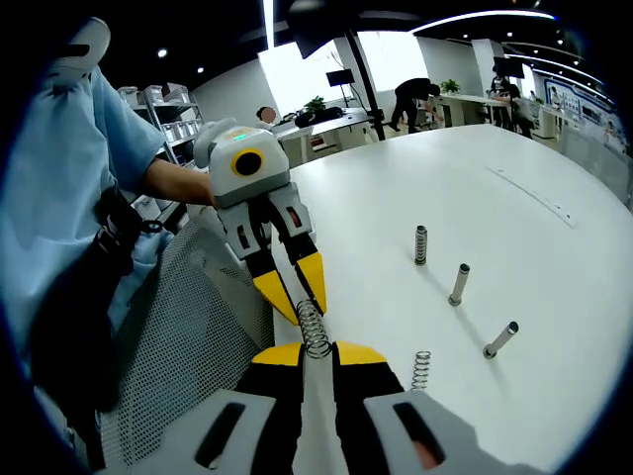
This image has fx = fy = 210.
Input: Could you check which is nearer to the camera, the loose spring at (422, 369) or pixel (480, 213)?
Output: The loose spring at (422, 369) is the nearer one.
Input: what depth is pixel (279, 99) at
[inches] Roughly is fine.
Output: That's 139 inches.
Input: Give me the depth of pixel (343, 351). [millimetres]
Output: 93 millimetres or so.
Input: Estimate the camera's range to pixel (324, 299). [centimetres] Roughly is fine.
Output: Around 16 centimetres.
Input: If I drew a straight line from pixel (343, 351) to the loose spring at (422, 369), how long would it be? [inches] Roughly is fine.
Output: It comes to 5 inches.
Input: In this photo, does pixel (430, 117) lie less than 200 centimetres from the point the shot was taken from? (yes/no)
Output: No
